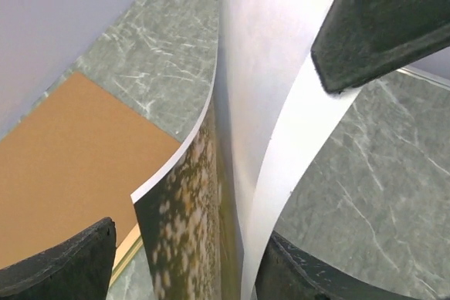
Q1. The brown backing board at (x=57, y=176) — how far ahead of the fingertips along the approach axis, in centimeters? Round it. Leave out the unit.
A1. 26

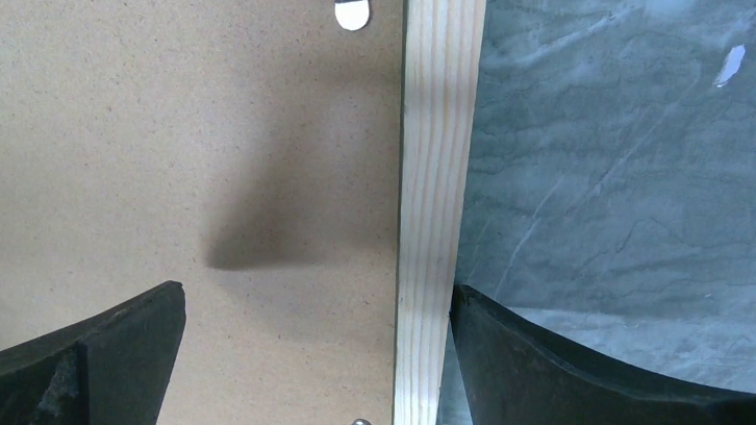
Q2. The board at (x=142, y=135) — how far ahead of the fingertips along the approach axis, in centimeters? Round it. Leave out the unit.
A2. 4

